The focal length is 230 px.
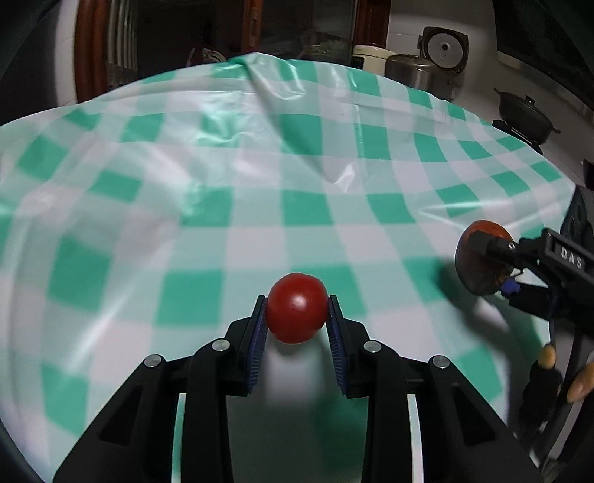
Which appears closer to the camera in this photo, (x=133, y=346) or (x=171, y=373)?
(x=171, y=373)

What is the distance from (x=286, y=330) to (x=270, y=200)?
167 millimetres

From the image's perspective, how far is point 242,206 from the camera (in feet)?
0.756

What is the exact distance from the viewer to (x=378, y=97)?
27.6 cm

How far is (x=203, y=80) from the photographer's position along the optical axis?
23.1 cm

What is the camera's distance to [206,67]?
0.747 feet

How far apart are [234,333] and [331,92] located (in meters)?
0.311

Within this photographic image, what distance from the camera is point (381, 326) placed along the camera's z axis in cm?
15.0

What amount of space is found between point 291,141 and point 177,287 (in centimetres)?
21.4

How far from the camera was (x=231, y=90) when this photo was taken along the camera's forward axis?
0.244 meters

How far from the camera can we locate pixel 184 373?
0.216ft

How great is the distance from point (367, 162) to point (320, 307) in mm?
242

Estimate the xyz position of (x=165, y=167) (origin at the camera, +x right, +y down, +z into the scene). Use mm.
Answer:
(-150, -90, 218)

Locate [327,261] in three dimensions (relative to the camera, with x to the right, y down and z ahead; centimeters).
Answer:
(2.6, 1.2, 19.4)

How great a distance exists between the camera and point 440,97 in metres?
0.606

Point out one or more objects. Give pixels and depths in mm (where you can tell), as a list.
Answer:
- dark lidded pot (525, 115)
- tablecloth (185, 193): 220 mm
- small red tomato (297, 307): 103 mm
- round metal pot (412, 75): 567 mm

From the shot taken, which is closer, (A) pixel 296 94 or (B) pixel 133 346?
(B) pixel 133 346
